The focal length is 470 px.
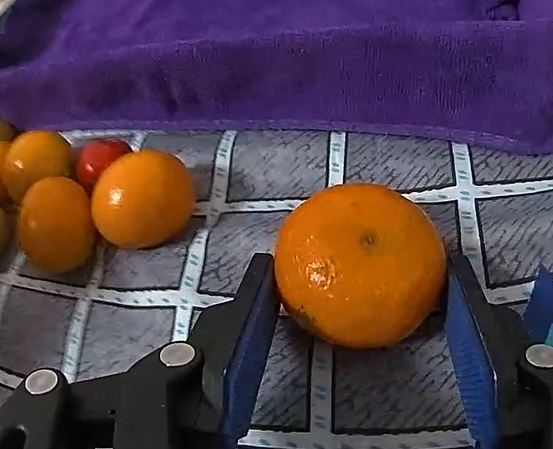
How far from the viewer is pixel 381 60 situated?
5.51 inches

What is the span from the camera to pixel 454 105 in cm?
14.0

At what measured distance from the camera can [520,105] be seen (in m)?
0.130

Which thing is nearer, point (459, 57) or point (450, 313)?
point (450, 313)

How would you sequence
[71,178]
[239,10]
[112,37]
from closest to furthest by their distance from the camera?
[71,178]
[239,10]
[112,37]

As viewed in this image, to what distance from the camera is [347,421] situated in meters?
0.111

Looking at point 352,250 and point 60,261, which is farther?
point 60,261

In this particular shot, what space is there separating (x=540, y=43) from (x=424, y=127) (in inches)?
1.91

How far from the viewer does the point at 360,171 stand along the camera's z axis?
0.152m

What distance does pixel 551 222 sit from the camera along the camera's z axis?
11.5cm

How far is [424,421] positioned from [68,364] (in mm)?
112

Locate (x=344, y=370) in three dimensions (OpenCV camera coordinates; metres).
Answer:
(0.017, 0.039, 0.118)

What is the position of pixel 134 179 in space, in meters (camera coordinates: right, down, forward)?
(-0.046, -0.013, 0.146)

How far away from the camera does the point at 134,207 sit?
5.72 inches

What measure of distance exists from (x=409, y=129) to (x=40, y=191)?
0.133 metres

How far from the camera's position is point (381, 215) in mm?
106

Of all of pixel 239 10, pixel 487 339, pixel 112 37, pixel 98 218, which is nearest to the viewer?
pixel 487 339

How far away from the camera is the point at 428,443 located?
10.1cm

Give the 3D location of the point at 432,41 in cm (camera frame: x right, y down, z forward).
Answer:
(4.8, -5.6, 13.1)

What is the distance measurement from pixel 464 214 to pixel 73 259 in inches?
5.15

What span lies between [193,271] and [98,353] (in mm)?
43

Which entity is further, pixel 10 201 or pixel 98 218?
pixel 10 201

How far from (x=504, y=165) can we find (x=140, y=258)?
12.5cm
